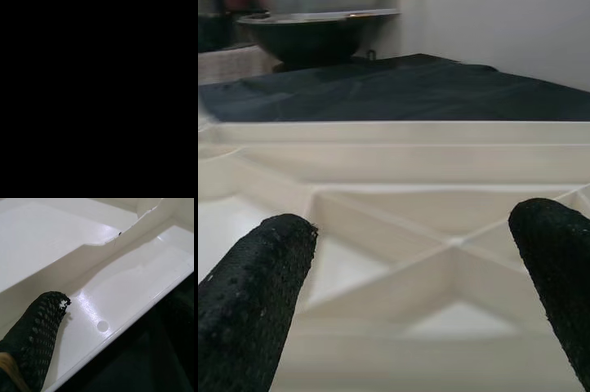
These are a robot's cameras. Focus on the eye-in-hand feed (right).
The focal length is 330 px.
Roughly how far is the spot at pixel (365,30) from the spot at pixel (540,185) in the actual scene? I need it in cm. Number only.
75.3
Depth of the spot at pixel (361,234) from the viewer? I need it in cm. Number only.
18.6
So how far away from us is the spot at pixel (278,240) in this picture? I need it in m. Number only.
0.079
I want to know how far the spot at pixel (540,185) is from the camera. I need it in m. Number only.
0.227
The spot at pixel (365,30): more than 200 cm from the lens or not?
No.
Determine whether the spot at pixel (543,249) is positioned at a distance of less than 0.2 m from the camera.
Yes.
